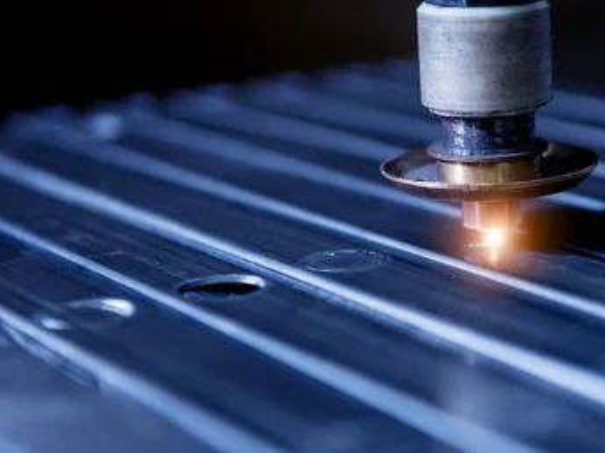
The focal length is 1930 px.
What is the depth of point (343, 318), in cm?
41.9
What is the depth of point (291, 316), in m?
0.42
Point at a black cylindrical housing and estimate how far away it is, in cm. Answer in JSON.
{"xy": [485, 138], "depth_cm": 45.2}
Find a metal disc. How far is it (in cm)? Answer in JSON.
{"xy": [545, 184], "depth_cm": 45.2}
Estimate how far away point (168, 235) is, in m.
0.49
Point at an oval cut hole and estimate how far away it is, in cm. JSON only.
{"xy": [221, 286], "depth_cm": 45.2}
